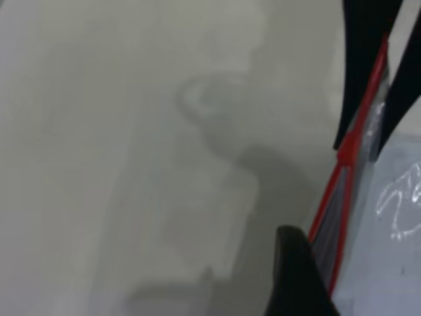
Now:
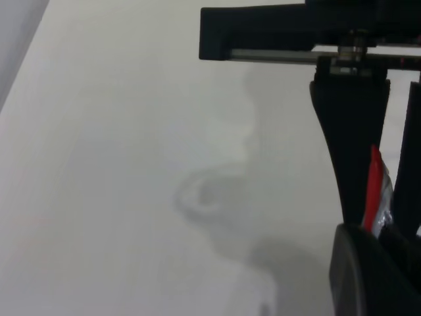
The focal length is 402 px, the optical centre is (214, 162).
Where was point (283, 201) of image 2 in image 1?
[278, 115]
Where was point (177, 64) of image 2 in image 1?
out of view
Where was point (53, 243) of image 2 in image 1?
[60, 123]
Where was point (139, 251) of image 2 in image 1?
[141, 142]
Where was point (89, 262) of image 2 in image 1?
[93, 144]
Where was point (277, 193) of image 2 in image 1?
[273, 108]
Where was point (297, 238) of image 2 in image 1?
[285, 149]
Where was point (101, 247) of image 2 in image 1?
[105, 133]
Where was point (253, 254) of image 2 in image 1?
[244, 157]
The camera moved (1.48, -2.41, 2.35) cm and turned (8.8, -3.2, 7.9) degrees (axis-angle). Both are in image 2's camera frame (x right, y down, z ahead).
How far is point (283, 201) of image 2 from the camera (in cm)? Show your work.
Match in image 1: (278, 115)
Lens distortion: small
Corrected for the turn = (278, 115) rotated by (-8.8, 3.2, -7.9) degrees = (298, 167)
Disparity in y = 167 − 201 = -34 px
Pixels from centre = 167 − 162 = 5 px
Depth = (focal length × move down − pixels from centre × move ahead) ÷ disparity = (402 × (-2.41) − 5 × 2.35) ÷ (-34) = (-968.82 − 11.75) ÷ (-34) = -980.57 ÷ (-34) = 28.8 cm
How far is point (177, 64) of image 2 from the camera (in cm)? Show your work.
Match in image 1: out of view, so can't triangulate
Estimated depth ≈ 35.3 cm
